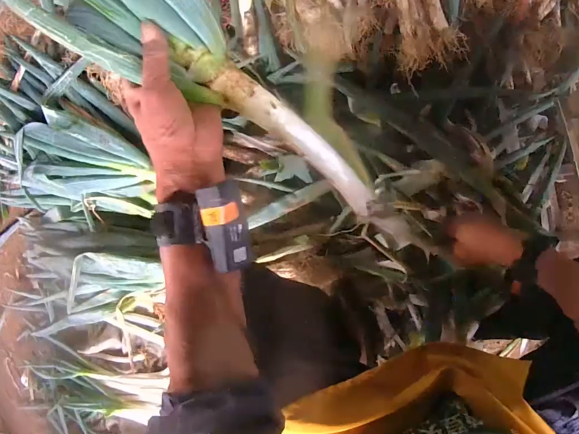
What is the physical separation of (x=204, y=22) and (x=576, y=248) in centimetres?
93.4

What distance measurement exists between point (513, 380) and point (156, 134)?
468 mm

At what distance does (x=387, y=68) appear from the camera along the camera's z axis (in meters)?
0.658

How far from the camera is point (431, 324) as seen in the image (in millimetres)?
649

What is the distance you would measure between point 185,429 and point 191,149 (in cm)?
22.7

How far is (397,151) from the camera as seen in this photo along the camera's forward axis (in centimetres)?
64.8

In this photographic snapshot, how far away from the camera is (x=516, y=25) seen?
616 millimetres

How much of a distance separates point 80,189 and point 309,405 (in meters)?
0.639

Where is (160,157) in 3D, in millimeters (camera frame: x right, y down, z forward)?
(-108, -51, 275)

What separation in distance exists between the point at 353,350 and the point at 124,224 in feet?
1.868

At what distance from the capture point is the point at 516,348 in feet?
2.236

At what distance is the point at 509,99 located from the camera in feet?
2.351

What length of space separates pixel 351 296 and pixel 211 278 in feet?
1.513

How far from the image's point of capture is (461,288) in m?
0.599

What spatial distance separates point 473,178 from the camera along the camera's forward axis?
622 millimetres

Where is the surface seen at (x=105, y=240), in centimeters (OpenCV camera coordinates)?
(-43.2, 4.8, 73.6)

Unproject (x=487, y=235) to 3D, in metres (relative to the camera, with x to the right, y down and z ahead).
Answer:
(0.266, 0.021, 0.416)

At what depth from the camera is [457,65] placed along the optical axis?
1.990ft
